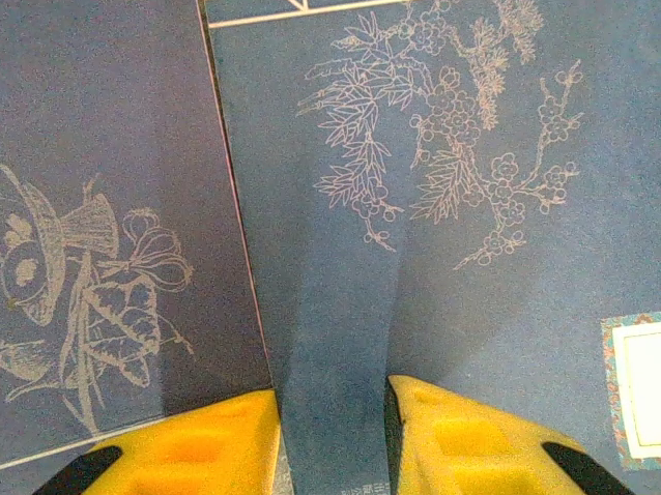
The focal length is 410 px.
Prompt: If you measured straight from the spot at (x=533, y=355) to the spot at (x=130, y=414) with a ruler, what would you get?
Response: 9.3 cm

Prompt: Could you estimate how far the spot at (x=113, y=417) is from the camera?
Response: 8.4 cm

Prompt: How far away does the spot at (x=96, y=438) sit from the point where this was shot?
Response: 8.3 cm

Prompt: Now find how far the spot at (x=375, y=374) is from the spot at (x=96, y=438).
Response: 6.1 cm

Prompt: What depth does the camera see the spot at (x=655, y=348) at?
Response: 9.9 cm

Prompt: What distance separates the spot at (x=314, y=447) from the camera?
Response: 9.2 cm

